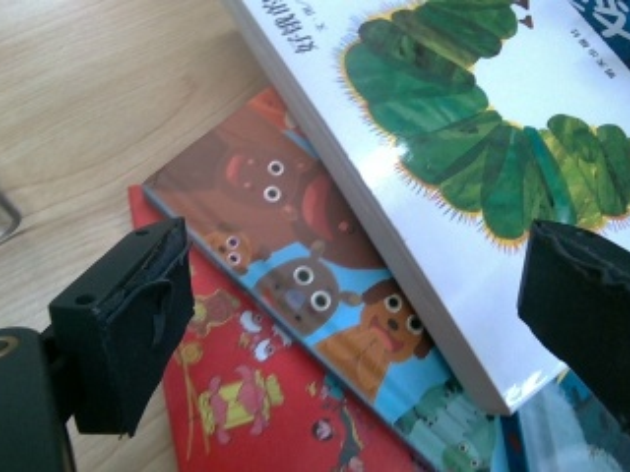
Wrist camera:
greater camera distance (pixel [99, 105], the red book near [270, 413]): pixel [99, 105]
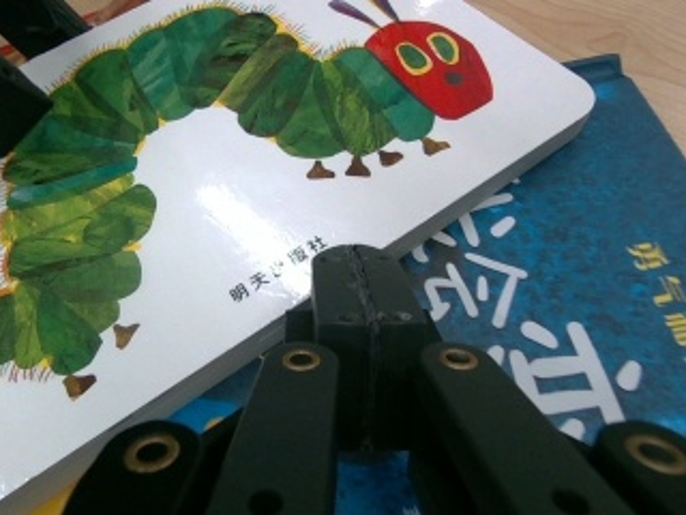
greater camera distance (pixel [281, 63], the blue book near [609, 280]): pixel [281, 63]
